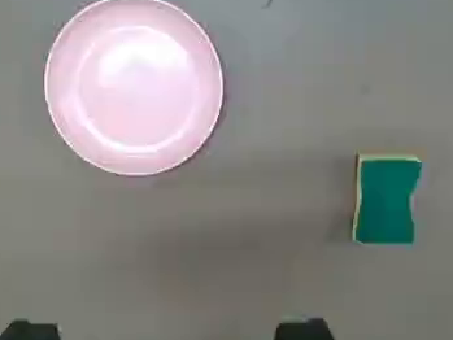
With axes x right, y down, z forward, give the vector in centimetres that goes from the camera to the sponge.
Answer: (20.9, 0.5, 56.8)
